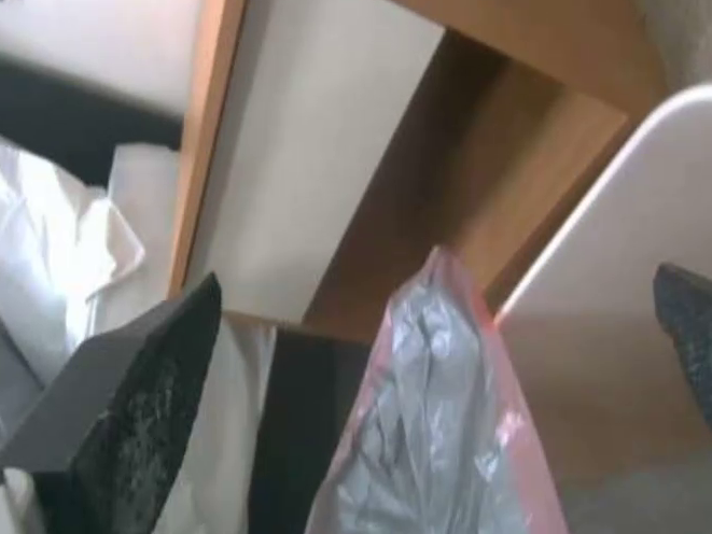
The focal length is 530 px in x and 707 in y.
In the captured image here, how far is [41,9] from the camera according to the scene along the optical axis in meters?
0.74

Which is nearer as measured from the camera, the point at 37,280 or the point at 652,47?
the point at 652,47

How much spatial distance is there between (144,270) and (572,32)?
568 millimetres

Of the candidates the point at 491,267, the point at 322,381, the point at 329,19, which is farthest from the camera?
the point at 322,381

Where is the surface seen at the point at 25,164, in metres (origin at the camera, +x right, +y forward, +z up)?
(-0.452, 0.746, 0.106)

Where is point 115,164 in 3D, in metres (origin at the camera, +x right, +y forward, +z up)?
(-0.359, 0.809, 0.115)

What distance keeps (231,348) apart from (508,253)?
0.37 meters

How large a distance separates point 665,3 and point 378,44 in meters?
0.36

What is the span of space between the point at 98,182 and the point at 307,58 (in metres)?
0.56

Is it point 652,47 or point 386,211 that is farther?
point 386,211

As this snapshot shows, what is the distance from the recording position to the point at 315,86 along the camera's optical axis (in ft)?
1.44

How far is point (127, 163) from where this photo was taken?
81.8 cm

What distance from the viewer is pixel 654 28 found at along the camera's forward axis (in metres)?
0.56

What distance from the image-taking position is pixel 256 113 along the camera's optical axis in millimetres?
451

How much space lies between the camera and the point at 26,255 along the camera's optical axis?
2.441 feet

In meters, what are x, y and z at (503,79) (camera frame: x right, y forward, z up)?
(0.198, 0.691, 0.189)

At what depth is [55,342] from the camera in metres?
0.76

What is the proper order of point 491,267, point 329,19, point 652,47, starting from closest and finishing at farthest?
point 329,19
point 652,47
point 491,267

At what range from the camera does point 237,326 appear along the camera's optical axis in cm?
71.7

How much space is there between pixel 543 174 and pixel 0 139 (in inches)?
28.39

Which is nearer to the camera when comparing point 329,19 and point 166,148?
point 329,19

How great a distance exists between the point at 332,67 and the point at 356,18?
38 mm

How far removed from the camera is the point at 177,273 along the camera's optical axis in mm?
568
